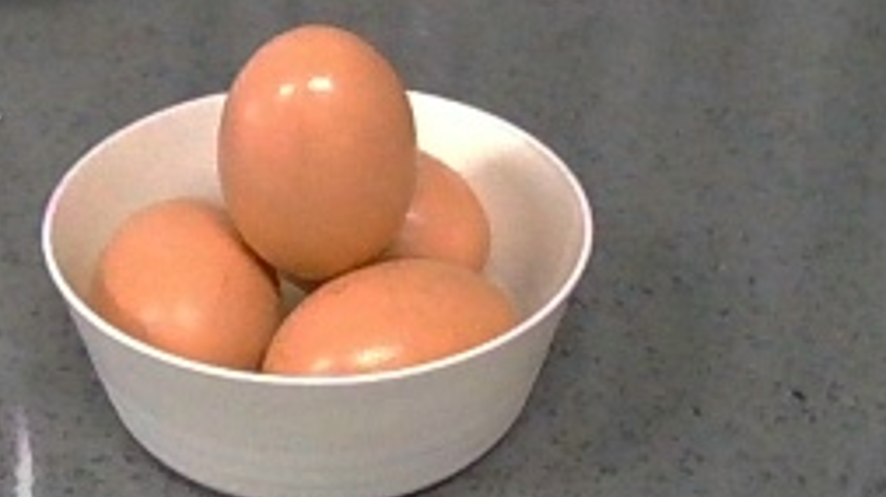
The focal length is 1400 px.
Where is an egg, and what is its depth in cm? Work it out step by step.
Location: (313, 131)
Edge pixels: (316, 26), (316, 278)
Size in pixels = 278 - 26 = 252 px
Real size ≈ 5.4 cm
Depth = focal length · real size / size in pixels = 1400 · 5.4 / 252 = 30.0 cm
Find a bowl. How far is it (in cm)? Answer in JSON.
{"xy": [267, 439], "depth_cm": 27.0}
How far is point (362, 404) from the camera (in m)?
0.261
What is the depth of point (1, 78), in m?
0.462
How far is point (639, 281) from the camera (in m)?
0.364
